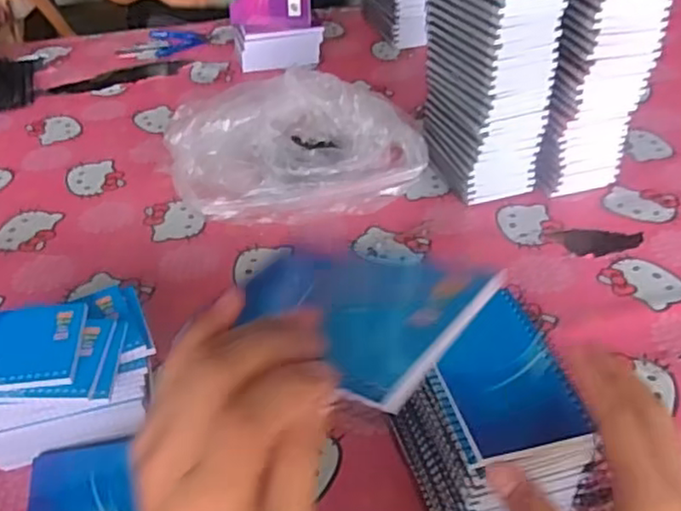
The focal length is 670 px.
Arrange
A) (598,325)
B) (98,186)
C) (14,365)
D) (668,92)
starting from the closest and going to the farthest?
(14,365) → (598,325) → (98,186) → (668,92)

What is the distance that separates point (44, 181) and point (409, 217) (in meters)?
0.492

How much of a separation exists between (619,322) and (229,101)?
557 millimetres

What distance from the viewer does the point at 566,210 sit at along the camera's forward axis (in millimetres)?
835

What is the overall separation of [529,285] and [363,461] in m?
0.284

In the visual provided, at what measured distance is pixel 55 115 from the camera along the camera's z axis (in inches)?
40.70

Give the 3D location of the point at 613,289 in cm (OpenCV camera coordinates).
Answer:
(29.1, 3.6, 73.0)

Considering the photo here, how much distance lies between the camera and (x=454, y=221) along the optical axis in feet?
2.703

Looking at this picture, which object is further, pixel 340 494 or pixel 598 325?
pixel 598 325

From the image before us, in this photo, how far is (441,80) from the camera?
2.759 feet

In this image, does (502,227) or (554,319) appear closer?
(554,319)

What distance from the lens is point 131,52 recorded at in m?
1.212

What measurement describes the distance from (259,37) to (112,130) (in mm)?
306

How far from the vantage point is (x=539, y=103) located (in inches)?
31.26

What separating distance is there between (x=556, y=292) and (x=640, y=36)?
0.958 ft

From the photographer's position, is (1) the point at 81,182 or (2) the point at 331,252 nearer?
(2) the point at 331,252

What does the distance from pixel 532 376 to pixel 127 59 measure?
1011 millimetres

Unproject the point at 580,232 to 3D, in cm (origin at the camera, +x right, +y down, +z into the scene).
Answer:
(28.1, -2.8, 80.2)

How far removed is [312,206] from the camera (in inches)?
31.68

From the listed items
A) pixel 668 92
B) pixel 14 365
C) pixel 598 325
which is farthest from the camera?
pixel 668 92

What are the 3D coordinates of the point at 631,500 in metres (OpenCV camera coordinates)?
(0.132, 0.112, 0.313)

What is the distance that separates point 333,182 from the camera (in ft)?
2.740

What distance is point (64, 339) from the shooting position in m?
0.515
